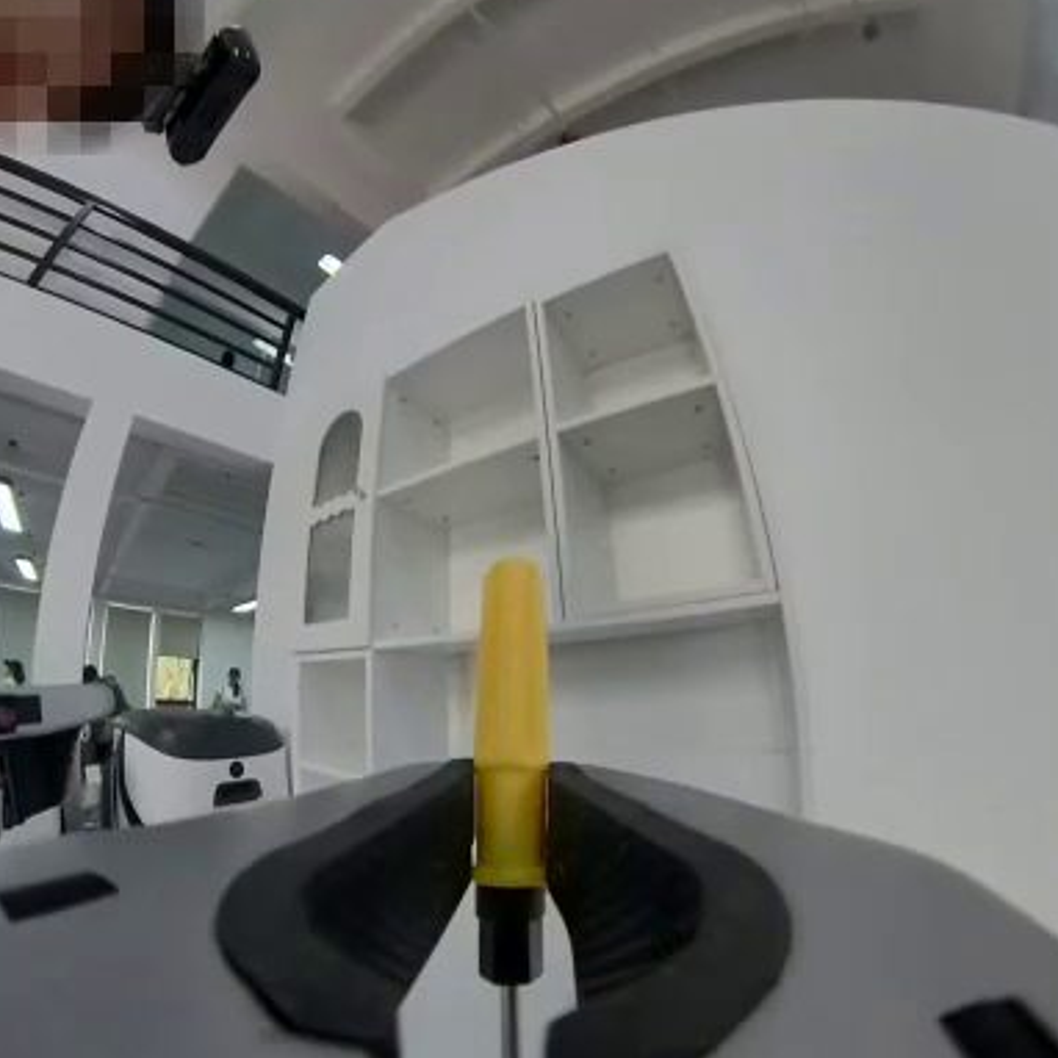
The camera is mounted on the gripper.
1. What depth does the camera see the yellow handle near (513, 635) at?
12.3 centimetres
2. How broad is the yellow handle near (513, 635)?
2.0 centimetres
